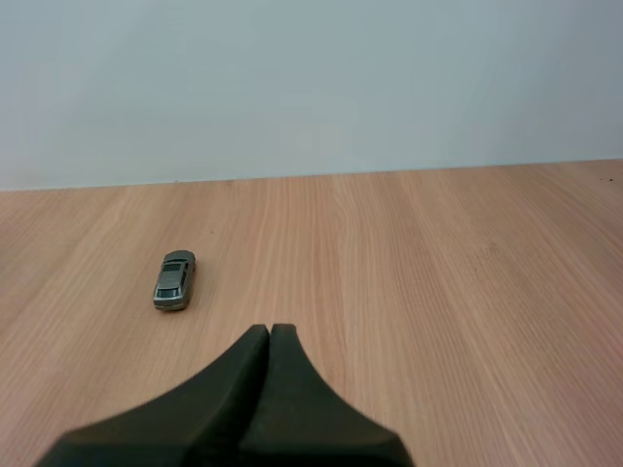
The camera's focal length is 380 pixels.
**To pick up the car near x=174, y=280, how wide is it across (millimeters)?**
28mm

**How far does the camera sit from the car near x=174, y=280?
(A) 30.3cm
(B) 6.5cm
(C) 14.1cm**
A

